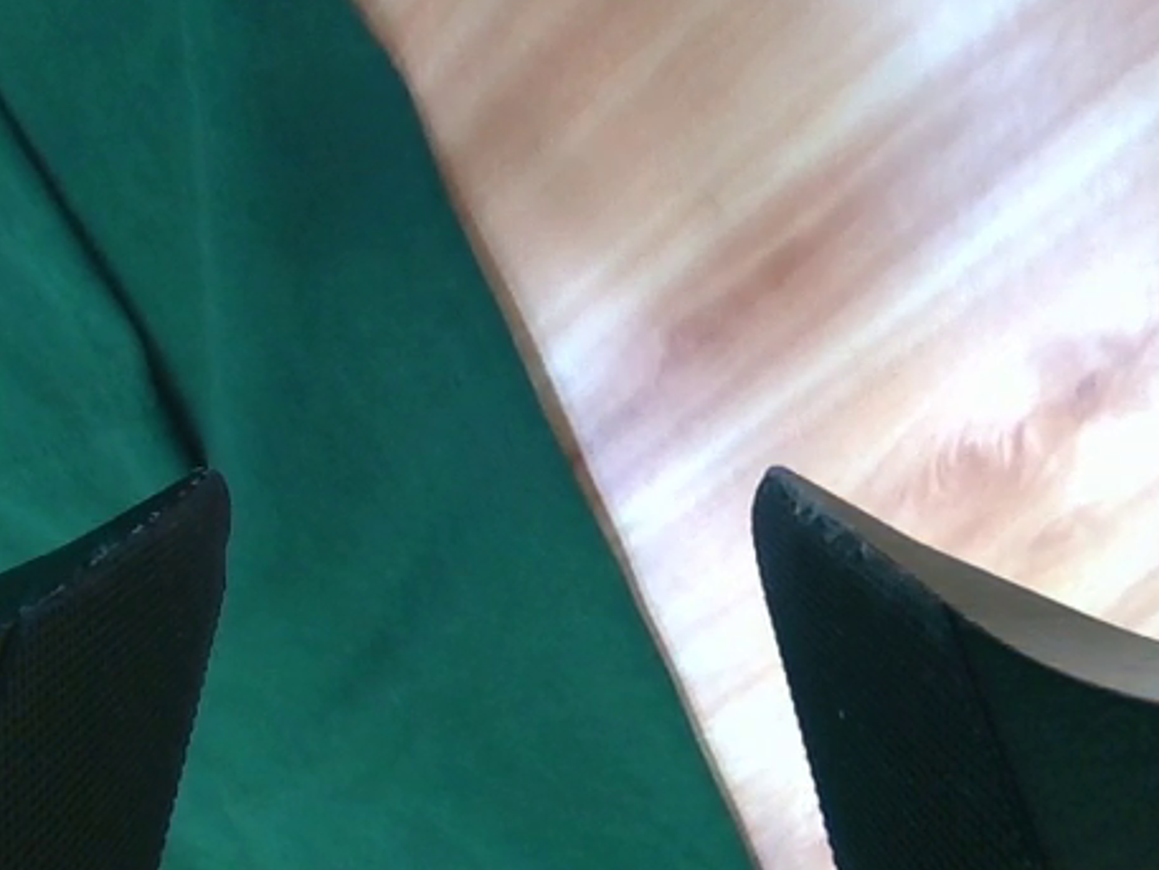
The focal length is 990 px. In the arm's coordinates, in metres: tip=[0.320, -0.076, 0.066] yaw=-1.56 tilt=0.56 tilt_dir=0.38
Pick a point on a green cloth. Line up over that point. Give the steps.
Green cloth: at (447, 777)
Spot straight below the gripper: (549, 391)
Gap right in the picture ≈ -0.023 m
Gap up in the picture ≈ -0.102 m
Picture right, in the arm's axes = (cos(yaw), sin(yaw)) = (cos(-1.56), sin(-1.56)) = (0.011, -1.000)
Picture up, in the arm's axes = (-sin(yaw), cos(yaw)) = (1.000, 0.011)
Move = gap right * picture right + gap up * picture up = -0.023 * (0.011, -1.000) + (-0.102) * (1.000, 0.011) = (-0.102, 0.022) m
Goal = tip + move = (0.320, -0.076) + (-0.102, 0.022) = (0.218, -0.054) m
Distance to move = sqrt((-0.102)^2 + 0.022^2) = 0.104 m
Lined up already (within 0.02 m)? 0.104 >= 0.02, so no
